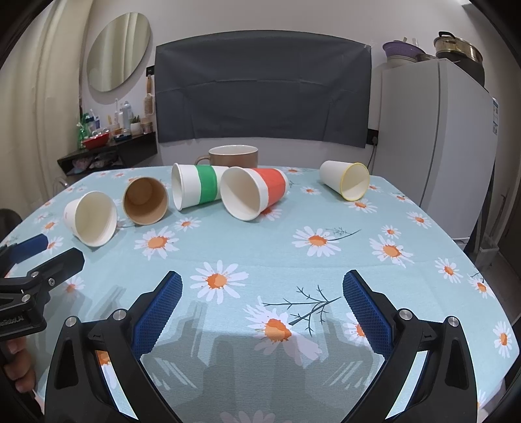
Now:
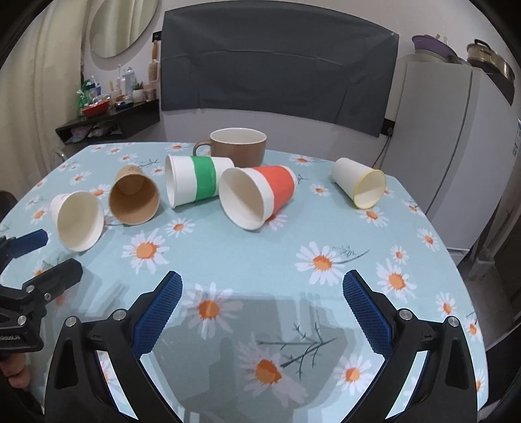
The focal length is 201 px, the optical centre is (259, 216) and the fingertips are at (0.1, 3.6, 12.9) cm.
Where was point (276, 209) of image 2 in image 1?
[271, 203]
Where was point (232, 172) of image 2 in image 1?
[230, 171]
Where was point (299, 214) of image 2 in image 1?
[292, 208]
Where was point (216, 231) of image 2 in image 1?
[220, 224]
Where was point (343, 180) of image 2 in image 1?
[329, 179]
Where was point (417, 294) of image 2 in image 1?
[415, 260]
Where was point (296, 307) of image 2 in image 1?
[297, 274]
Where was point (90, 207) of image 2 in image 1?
[105, 207]
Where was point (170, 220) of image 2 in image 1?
[177, 220]
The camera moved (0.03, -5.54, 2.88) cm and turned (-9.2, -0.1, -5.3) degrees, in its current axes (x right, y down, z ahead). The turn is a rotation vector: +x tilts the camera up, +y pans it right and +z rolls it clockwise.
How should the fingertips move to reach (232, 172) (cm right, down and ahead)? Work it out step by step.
Match in image 1: (230, 171)
Lens distortion: small
Corrected for the turn = (230, 171) rotated by (9.2, 0.1, 5.3) degrees = (235, 133)
Parallax in y = 133 - 172 = -39 px
Pixels from centre = 133 - 216 = -83 px
Depth = (focal length * move down - pixels from centre * move ahead) / parallax = (201 * (-5.54) - (-83) * 2.88) / (-39) = (-1113.54 - (-239.04)) / (-39) = -874.5 / (-39) = 22.4 cm
Right of the camera ~ -3.1 cm
Down from the camera ~ -5.0 cm
From the fingertips = (right, down, depth) - fingertips = (-3.1, -5.0, 22.4) - (0.1, 3.6, 12.9) = (-3.2, -8.6, 9.5) cm
Would the fingertips close on that exact spot? no
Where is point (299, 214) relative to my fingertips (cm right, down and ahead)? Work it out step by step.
Match in image 1: (292, 208)
Lens distortion: small
Corrected for the turn = (292, 208) rotated by (9.2, 0.1, 5.3) degrees = (295, 178)
Parallax in y = 178 - 214 = -36 px
Pixels from centre = 178 - 216 = -38 px
Depth = (focal length * move down - pixels from centre * move ahead) / parallax = (201 * (-5.54) - (-38) * 2.88) / (-36) = (-1113.54 - (-109.44)) / (-36) = -1004.1 / (-36) = 27.9 cm
Right of the camera = (x - centre x) * depth / focal length = (299 - 259) * 27.9 / 201 = 5.6 cm
Down from the camera = (y - centre y) * depth / focal length = (214 - 216) * 27.9 / 201 = -0.3 cm
From the fingertips = (right, down, depth) - fingertips = (5.6, -0.3, 27.9) - (0.1, 3.6, 12.9) = (5.5, -3.9, 15.0) cm
Would the fingertips close on that exact spot? no
